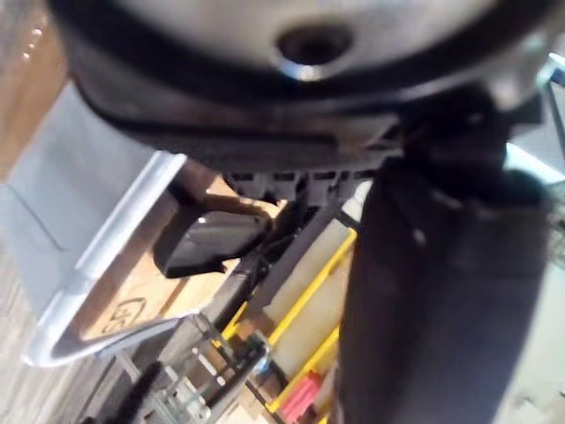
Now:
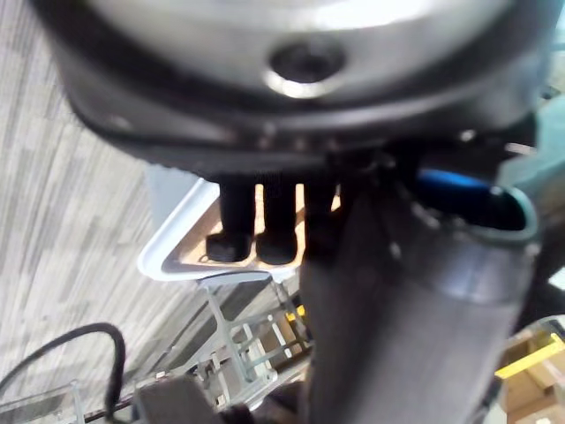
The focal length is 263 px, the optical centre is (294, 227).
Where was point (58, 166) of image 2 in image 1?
out of view
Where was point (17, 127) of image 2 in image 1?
out of view
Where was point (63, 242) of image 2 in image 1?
out of view
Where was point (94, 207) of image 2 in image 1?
out of view
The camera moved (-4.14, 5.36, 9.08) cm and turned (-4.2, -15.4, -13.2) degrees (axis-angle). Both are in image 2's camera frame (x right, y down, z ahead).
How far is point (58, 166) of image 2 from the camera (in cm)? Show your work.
Same point in image 1: out of view, so can't triangulate
Depth ≈ 81.8 cm
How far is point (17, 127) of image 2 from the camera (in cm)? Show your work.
Same point in image 1: out of view, so can't triangulate
Depth ≈ 67.4 cm
